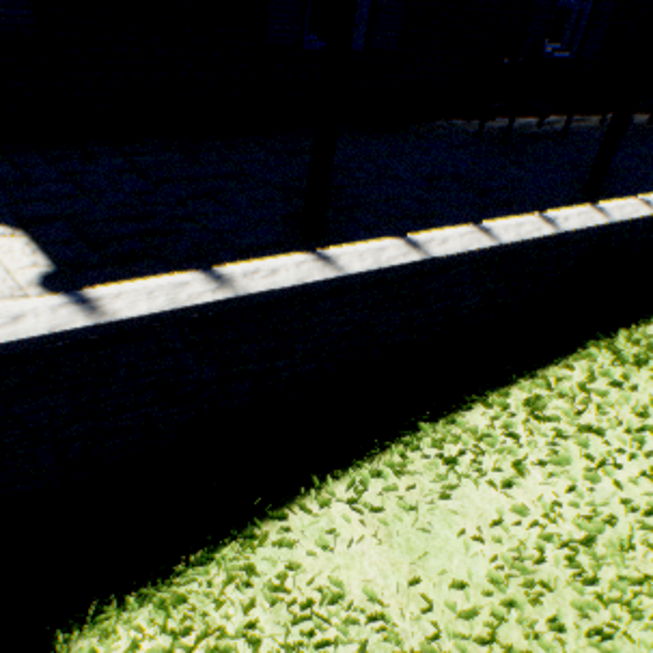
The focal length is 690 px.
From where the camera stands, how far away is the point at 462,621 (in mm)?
3675

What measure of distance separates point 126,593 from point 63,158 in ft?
18.0

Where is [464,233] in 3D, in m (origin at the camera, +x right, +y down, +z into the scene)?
(1.07, -0.66, 5.48)

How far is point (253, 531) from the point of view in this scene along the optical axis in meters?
4.04

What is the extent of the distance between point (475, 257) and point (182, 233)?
2.76 m

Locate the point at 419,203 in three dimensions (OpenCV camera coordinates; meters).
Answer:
(1.11, -1.36, 8.47)

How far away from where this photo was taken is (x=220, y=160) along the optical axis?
28.2 feet

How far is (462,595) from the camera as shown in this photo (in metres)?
3.82

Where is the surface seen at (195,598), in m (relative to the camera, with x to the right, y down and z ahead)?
(-0.74, 1.54, 3.70)

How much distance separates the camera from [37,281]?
218 inches

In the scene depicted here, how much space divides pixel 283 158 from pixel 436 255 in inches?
171

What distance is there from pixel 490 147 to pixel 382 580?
8652mm

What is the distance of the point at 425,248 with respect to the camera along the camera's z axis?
518 centimetres

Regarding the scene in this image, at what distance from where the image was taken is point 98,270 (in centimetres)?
583

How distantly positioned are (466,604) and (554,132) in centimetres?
1072

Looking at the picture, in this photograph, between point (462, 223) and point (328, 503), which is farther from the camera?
point (462, 223)

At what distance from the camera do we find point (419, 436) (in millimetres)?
4935

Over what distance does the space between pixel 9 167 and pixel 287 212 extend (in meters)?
2.78

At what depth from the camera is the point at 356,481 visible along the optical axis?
4.52 metres
